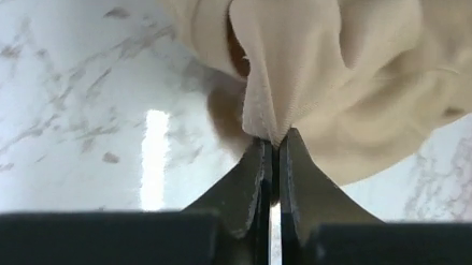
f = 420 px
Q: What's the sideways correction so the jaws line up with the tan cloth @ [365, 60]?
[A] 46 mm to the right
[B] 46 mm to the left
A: [A] 46 mm to the right
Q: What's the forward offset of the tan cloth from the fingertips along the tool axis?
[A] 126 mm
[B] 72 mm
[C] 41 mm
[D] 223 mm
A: [B] 72 mm
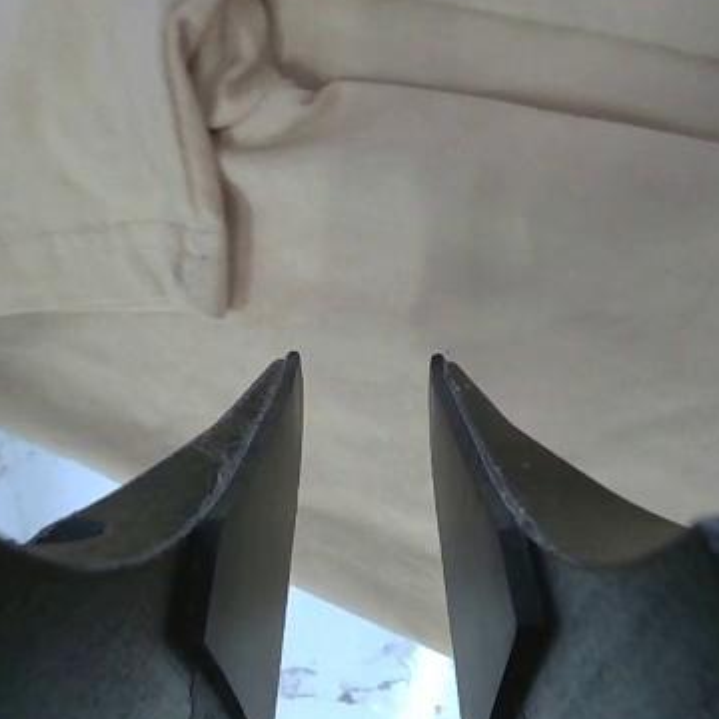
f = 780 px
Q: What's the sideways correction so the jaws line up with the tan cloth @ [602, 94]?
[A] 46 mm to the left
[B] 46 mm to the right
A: [B] 46 mm to the right
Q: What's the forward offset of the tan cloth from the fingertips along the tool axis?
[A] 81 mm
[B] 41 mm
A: [B] 41 mm
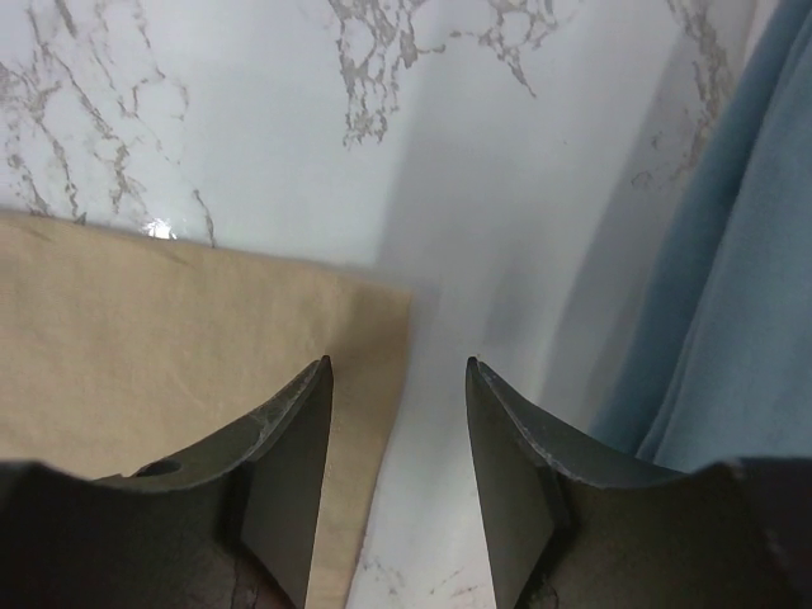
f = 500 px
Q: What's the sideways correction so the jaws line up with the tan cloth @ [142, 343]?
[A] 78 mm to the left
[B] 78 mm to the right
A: [A] 78 mm to the left
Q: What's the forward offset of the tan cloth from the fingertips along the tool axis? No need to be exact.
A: 9 mm.
